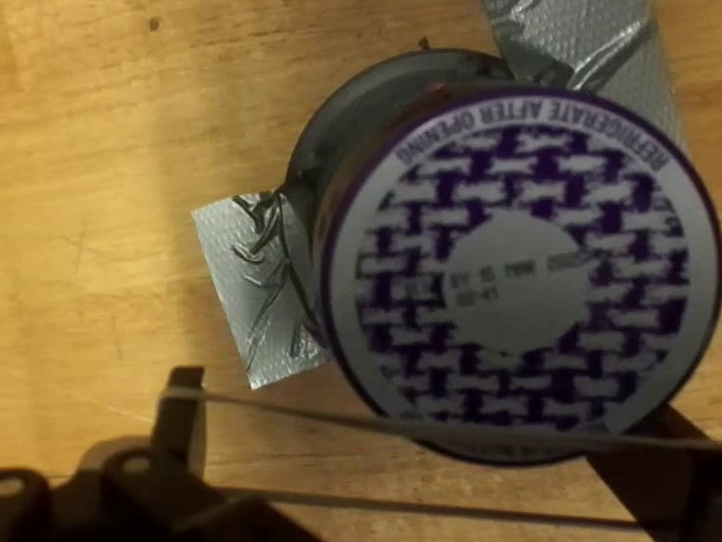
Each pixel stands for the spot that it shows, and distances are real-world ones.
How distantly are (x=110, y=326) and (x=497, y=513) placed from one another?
0.534 feet

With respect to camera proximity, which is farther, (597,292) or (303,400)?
(303,400)

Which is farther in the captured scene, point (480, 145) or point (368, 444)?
point (368, 444)

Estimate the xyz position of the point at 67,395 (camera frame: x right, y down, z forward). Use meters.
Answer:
(-0.115, 0.049, 0.270)

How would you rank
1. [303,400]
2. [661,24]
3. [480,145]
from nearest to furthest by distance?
[480,145] < [661,24] < [303,400]

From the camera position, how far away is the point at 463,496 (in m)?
0.280

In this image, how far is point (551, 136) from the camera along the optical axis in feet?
0.436

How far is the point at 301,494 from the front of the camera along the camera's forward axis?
0.278 m

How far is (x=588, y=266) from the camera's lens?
0.138 metres

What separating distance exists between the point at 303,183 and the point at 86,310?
0.316ft

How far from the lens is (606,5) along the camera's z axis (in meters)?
0.244

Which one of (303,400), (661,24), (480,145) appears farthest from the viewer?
(303,400)

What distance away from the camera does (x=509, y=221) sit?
13.7 cm

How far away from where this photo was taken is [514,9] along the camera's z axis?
0.799 feet

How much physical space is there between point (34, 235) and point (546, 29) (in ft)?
0.629

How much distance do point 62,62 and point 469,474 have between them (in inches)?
8.34

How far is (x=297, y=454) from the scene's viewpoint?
0.905ft

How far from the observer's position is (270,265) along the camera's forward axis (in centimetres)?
25.9

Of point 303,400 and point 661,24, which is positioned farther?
point 303,400

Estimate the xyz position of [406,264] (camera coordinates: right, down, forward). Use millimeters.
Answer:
(8, -1, 139)

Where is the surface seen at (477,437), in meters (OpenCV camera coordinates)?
(0.022, 0.032, 0.141)

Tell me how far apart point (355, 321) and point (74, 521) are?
6.2 centimetres
